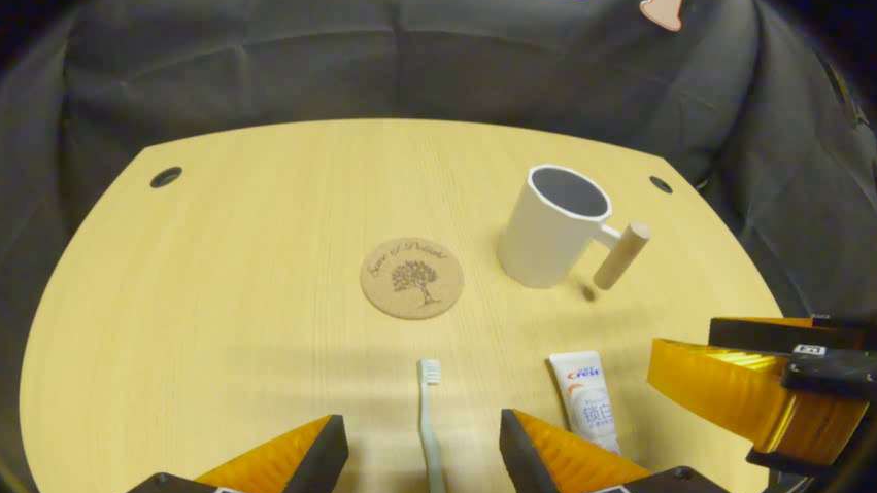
[request] Please work out how wide the coaster at pixel (408, 269) is. (Unit: inches)
[reply] Around 3.7 inches, I'd say.
[request] Calculate the distance from the cup at pixel (541, 248) to the toothpaste at pixel (577, 366). (Unit: inches)
[reply] About 4.7 inches apart.
